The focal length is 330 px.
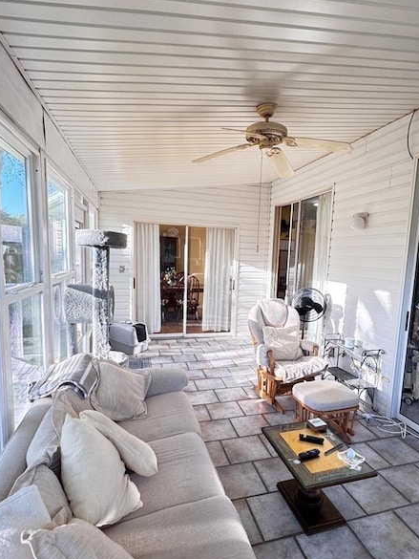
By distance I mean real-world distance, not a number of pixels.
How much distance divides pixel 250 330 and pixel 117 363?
165cm

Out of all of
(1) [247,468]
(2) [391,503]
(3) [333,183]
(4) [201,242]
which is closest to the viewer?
(2) [391,503]

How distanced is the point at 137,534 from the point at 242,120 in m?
3.20

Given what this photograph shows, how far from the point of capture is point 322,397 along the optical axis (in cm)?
269

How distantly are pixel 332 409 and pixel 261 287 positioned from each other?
3.98 m

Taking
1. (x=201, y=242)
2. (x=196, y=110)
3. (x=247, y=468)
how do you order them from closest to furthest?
(x=247, y=468) < (x=196, y=110) < (x=201, y=242)

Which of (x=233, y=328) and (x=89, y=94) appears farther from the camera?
(x=233, y=328)

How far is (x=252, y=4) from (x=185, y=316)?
519cm

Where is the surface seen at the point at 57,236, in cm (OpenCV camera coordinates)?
(-158, -44, 371)

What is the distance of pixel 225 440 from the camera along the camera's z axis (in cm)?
277

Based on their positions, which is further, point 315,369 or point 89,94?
point 315,369

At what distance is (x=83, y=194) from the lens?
4.62 m

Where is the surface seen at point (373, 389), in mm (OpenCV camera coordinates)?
(1764, 1179, 3315)

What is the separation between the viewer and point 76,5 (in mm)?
1728

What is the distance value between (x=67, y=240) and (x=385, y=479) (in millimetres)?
3866

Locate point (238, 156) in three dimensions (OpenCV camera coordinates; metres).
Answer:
(0.38, -1.51, 4.20)

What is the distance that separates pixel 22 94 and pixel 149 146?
5.33 feet

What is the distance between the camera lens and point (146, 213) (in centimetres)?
609

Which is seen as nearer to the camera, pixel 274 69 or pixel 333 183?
pixel 274 69

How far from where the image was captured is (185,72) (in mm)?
2316

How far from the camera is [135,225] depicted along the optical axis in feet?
20.2

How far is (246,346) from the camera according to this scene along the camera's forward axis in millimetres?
5753

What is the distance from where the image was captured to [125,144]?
3.77 metres
